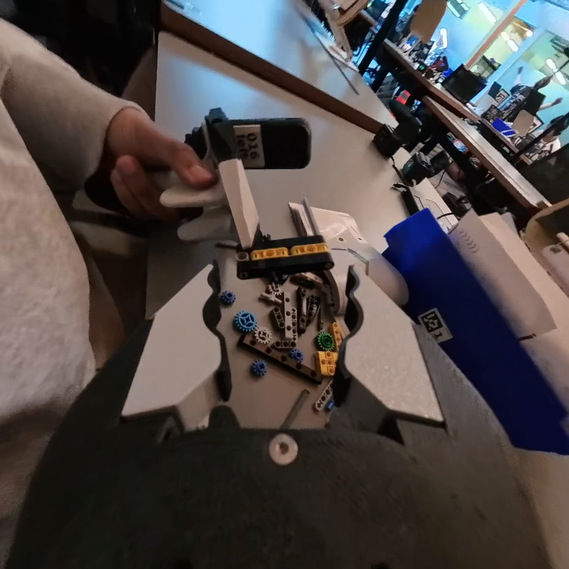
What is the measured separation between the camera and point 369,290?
10.6cm

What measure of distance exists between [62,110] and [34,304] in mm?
156

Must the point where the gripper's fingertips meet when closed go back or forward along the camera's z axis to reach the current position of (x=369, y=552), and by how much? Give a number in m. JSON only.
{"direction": "back", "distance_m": 0.115}

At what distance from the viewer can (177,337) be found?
0.267 ft

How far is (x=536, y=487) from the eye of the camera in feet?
0.938

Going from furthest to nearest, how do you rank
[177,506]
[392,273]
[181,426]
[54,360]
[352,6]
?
[352,6], [392,273], [54,360], [181,426], [177,506]

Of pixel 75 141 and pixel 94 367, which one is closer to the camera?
pixel 94 367

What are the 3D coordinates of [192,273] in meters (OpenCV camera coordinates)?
(-0.088, -0.011, 0.228)

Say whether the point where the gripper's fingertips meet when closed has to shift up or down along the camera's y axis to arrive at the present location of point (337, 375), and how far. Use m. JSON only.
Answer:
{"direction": "down", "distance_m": 0.044}

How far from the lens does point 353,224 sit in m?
0.405

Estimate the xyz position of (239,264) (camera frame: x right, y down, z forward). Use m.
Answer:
(-0.025, -0.011, 0.134)

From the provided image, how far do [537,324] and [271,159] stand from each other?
29.7cm

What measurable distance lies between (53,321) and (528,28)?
8.193 meters

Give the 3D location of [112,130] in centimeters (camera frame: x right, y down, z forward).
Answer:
(-12.9, -11.5, 17.8)

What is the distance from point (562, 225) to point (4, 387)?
59.6 centimetres

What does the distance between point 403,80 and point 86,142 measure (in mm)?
2860

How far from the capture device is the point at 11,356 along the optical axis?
9.9 cm

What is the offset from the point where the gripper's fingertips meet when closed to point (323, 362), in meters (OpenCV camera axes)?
(0.038, 0.092, 0.084)

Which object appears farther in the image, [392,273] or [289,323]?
[392,273]

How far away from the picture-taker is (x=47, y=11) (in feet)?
2.019

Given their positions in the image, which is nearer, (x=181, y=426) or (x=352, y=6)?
(x=181, y=426)

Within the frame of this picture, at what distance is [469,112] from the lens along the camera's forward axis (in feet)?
6.889

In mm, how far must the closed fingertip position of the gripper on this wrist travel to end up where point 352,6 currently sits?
1185

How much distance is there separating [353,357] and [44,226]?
185 mm

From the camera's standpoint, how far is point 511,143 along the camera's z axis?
3.073m

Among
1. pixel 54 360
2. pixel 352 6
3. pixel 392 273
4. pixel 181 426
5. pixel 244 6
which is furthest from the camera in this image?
pixel 352 6

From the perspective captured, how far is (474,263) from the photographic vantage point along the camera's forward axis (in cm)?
27.0
